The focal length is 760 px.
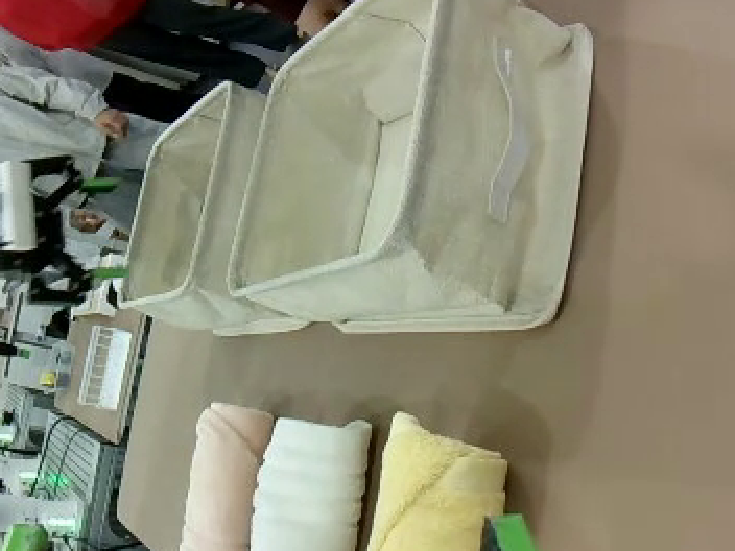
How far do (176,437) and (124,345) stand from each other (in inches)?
38.95

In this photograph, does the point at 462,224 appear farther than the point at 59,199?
No

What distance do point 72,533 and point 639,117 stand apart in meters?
1.94

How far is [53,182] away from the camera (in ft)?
2.15

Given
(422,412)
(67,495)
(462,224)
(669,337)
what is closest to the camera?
(669,337)

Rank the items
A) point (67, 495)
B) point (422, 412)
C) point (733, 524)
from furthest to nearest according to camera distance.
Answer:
point (67, 495) → point (422, 412) → point (733, 524)

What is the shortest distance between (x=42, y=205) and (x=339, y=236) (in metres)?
0.27

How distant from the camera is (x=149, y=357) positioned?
3.911 feet

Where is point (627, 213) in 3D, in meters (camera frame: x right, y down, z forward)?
(0.159, -0.039, 0.445)

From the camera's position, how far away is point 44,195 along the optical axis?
64.5 cm

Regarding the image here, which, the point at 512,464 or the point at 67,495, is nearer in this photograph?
the point at 512,464

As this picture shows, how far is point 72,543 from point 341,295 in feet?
5.67

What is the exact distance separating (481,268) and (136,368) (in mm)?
1544

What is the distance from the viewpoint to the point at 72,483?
2.16 meters

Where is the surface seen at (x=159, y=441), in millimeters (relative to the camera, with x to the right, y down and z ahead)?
(-300, 240, 1052)

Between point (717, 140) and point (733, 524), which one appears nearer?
point (733, 524)

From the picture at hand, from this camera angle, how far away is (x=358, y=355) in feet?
2.17

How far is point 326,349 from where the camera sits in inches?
27.87

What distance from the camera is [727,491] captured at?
337 mm

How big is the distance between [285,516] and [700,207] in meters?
0.37

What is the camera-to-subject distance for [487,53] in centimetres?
46.8

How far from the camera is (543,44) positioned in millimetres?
503

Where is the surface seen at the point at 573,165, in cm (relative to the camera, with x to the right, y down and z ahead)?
(13.5, -7.2, 48.2)
